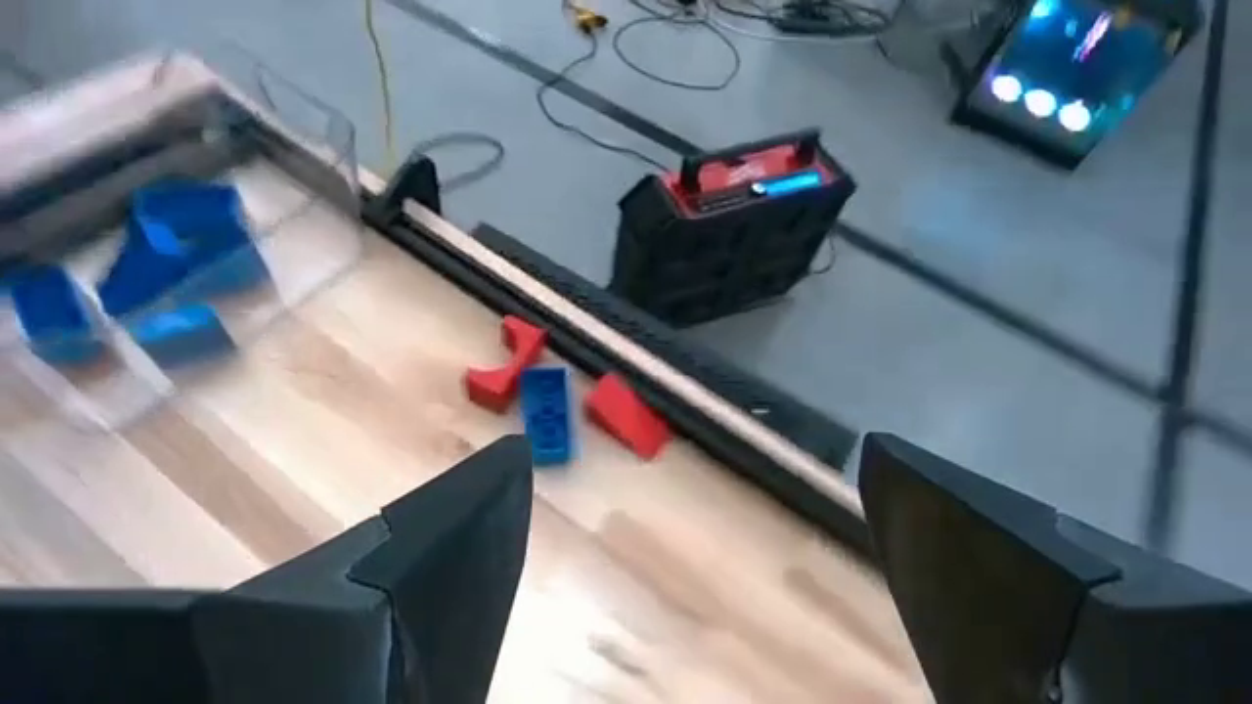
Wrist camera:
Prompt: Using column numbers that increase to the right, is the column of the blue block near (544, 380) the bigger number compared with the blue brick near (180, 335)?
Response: yes

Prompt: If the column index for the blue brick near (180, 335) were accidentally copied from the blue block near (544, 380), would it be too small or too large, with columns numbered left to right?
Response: too large

